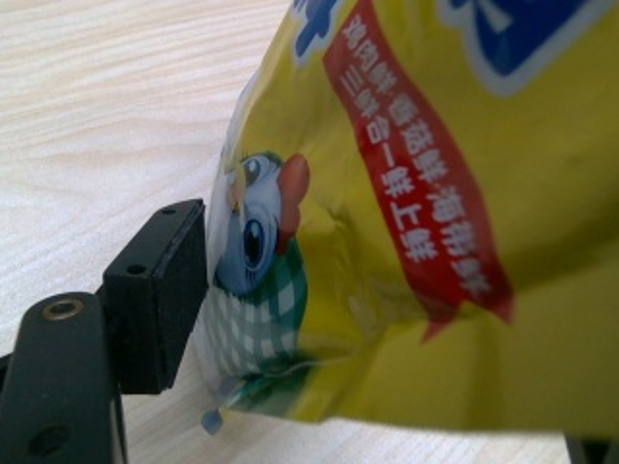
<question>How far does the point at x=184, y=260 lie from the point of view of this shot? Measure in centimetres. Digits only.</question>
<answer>8.9</answer>
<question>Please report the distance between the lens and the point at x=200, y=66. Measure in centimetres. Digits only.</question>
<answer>21.5</answer>
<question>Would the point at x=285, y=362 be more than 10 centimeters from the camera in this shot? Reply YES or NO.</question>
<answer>NO</answer>
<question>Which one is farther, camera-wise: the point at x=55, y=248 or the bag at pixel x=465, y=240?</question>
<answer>point at x=55, y=248</answer>
